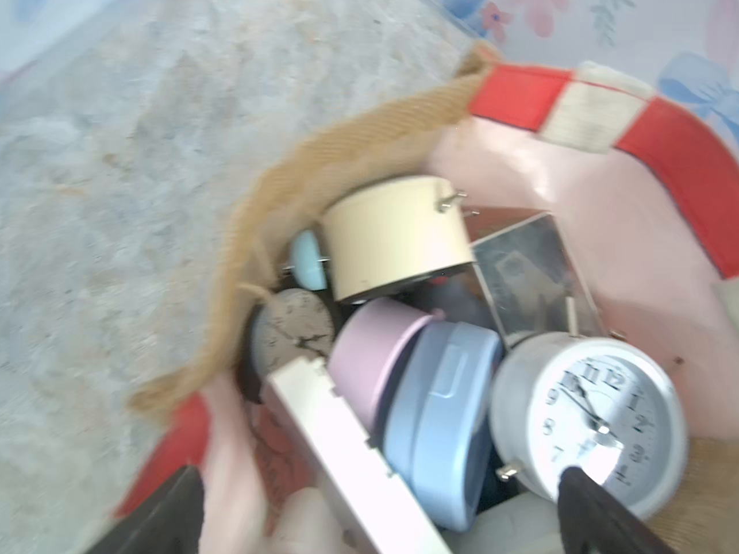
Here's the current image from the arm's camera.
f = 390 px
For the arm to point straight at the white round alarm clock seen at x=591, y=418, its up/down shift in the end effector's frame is 2.6 inches down.
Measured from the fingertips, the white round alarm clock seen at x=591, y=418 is 5.7 inches away.
